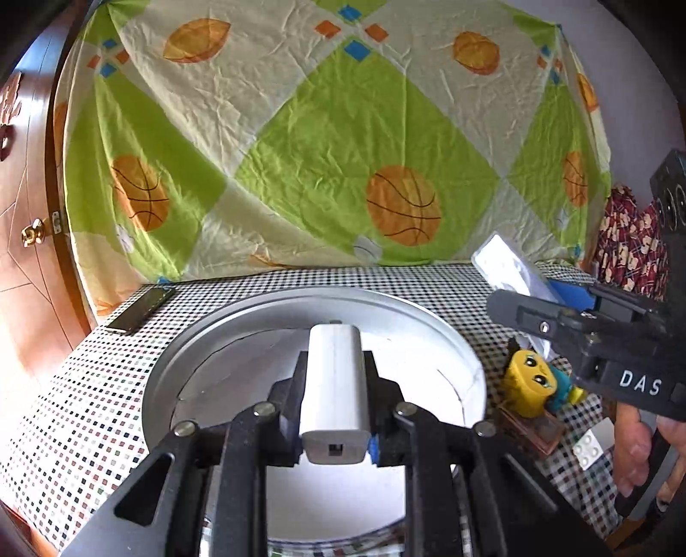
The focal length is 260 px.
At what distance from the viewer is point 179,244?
43.2 cm

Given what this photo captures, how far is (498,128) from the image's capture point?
389 mm

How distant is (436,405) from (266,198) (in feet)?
1.351

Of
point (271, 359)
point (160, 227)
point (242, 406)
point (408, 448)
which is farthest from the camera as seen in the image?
point (160, 227)

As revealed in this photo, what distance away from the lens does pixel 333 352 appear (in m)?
0.098

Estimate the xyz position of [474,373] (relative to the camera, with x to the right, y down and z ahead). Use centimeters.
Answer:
(10.6, 6.2, 17.3)

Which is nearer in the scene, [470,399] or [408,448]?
[408,448]

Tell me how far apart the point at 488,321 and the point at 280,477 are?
339 millimetres

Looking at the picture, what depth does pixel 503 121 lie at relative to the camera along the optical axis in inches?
14.96

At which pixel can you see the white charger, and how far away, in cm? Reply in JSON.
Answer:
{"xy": [335, 385], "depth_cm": 8.5}

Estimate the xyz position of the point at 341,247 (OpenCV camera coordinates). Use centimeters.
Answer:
(1.3, -8.8, 50.2)

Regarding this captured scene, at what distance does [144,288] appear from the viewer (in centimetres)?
46.6

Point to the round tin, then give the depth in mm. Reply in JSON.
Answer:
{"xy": [463, 364], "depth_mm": 195}

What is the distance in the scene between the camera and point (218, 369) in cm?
25.2

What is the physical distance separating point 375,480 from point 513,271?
164 mm

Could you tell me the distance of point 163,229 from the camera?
1.355ft

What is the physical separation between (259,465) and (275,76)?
1.625 feet

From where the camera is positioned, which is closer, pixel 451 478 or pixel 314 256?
pixel 451 478

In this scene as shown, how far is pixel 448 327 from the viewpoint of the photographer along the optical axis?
222 mm
